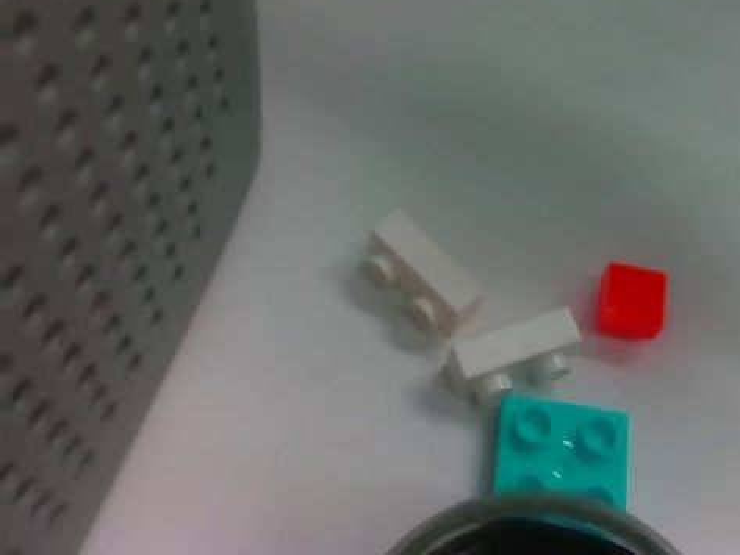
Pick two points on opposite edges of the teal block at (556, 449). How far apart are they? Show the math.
True span ≈ 3.1 cm
Edges: (496, 442), (628, 458)
Apparent span = sqrt((628 - 496)^2 + (458 - 442)^2) = 133 px
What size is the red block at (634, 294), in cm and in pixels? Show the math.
True span ≈ 1.9 cm
Edges: (627, 338), (639, 267)
Apparent span = sqrt((639 - 627)^2 + (338 - 267)^2) = 72 px
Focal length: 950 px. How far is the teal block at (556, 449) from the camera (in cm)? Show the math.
Distance from the camera = focal length * true span / apparent span = 950 * 3.1 / 133 = 22.1 cm
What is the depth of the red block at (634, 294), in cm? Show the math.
Distance from the camera = focal length * true span / apparent span = 950 * 1.9 / 72 = 25.1 cm
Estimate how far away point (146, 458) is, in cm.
22.0
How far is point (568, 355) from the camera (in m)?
0.239
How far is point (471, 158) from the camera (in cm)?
27.1
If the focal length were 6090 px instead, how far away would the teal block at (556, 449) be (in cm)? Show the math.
Distance from the camera = focal length * true span / apparent span = 6090 * 3.1 / 133 = 141.9 cm
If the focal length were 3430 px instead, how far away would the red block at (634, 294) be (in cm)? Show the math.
Distance from the camera = focal length * true span / apparent span = 3430 * 1.9 / 72 = 90.5 cm
